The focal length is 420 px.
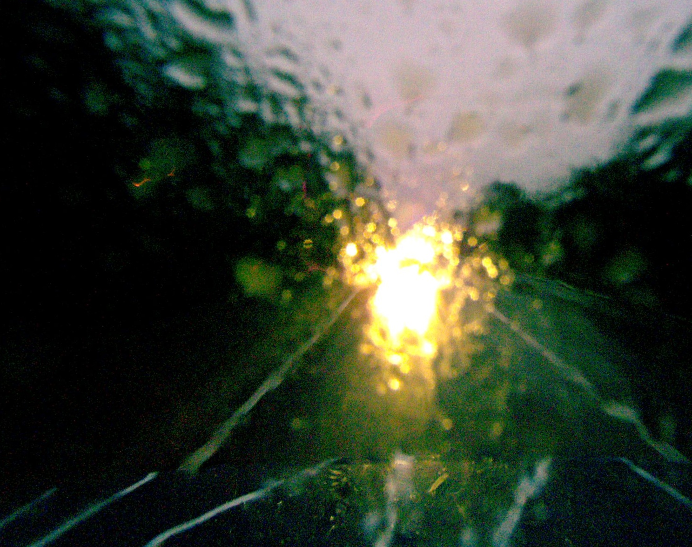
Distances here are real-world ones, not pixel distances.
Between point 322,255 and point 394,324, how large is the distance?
3364 cm

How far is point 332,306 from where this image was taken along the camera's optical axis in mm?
11775

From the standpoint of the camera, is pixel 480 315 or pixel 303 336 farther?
pixel 480 315

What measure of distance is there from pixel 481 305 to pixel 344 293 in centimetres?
536

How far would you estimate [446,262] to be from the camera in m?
28.9

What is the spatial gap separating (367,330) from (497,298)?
4942mm

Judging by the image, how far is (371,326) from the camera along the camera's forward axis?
8.46 meters

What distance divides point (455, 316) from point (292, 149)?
95.0 feet

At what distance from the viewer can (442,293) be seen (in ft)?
41.4

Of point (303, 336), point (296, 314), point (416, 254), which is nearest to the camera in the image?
point (303, 336)

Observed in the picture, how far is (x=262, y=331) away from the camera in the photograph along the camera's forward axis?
9.33 m

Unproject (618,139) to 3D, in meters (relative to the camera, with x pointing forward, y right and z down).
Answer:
(32.34, 22.84, -11.21)

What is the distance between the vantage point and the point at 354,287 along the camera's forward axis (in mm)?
16201

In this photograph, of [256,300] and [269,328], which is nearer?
[269,328]

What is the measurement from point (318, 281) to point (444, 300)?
965 centimetres

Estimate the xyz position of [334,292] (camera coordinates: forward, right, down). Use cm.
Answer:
(1509, -38, 66)

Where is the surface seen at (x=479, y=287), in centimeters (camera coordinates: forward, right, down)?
(1370, 440, 50)

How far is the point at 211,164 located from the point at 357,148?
37.9 m

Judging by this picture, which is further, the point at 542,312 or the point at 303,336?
the point at 542,312

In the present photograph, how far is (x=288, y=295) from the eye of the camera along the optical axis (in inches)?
598

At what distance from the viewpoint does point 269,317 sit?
10.9m

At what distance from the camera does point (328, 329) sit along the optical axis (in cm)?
841

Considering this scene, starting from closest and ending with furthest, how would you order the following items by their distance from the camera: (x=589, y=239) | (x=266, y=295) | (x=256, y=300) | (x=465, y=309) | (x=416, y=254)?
1. (x=465, y=309)
2. (x=256, y=300)
3. (x=266, y=295)
4. (x=416, y=254)
5. (x=589, y=239)
